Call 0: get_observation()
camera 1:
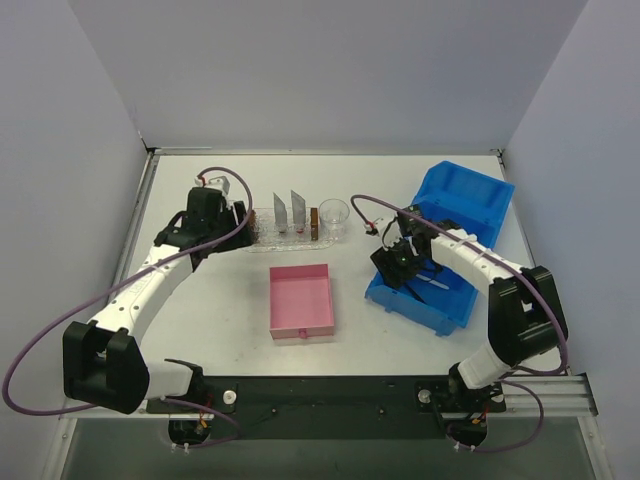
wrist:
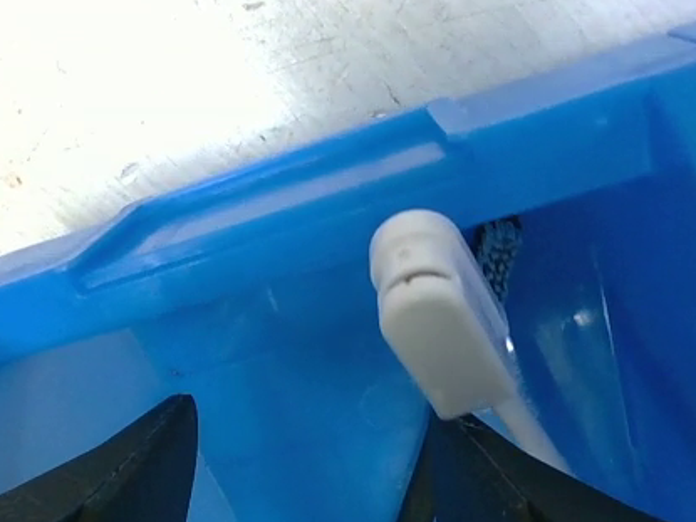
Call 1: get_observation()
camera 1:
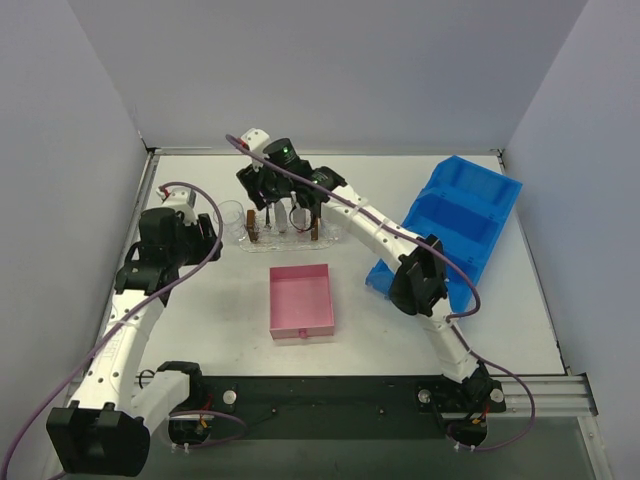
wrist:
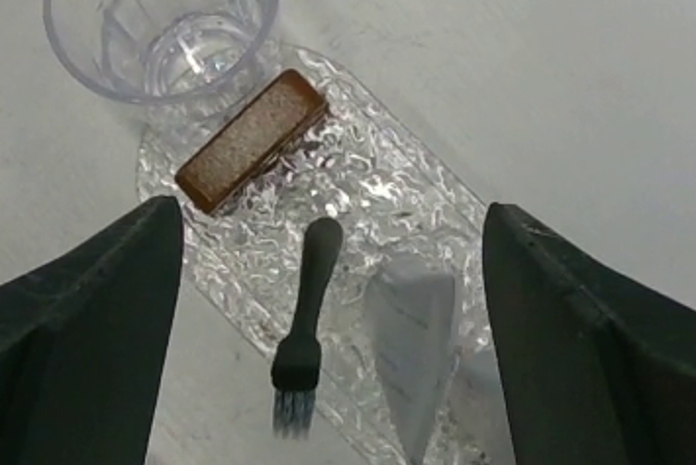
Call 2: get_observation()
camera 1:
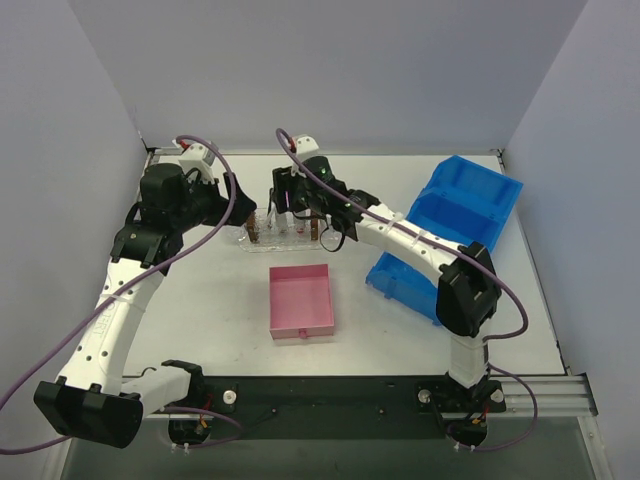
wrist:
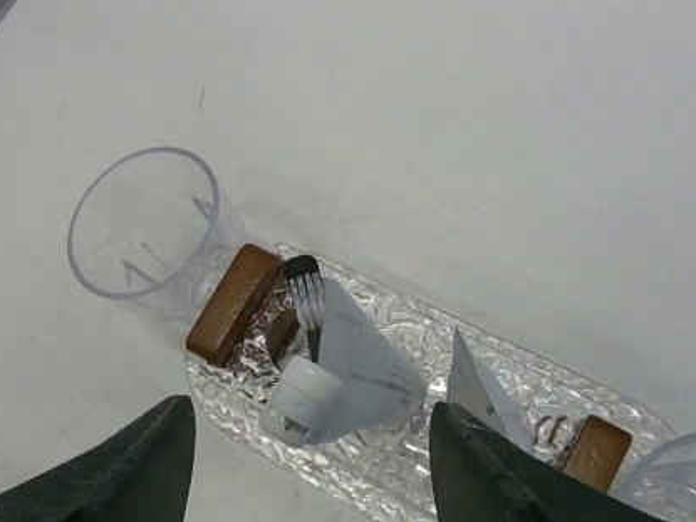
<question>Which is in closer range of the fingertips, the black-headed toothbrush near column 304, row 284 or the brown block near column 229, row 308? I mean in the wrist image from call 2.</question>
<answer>the black-headed toothbrush</answer>
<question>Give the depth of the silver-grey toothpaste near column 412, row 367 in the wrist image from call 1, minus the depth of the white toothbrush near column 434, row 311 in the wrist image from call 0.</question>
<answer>9.8 cm</answer>
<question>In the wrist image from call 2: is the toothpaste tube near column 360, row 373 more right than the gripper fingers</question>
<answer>yes</answer>
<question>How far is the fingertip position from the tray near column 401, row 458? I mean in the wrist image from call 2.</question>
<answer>21.0 cm</answer>
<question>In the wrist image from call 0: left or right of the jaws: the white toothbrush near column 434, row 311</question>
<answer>right</answer>
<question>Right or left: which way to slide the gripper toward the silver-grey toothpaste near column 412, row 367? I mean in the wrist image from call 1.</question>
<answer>right</answer>
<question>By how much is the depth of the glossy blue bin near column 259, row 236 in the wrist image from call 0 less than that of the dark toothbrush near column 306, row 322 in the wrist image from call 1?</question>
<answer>7.6 cm</answer>
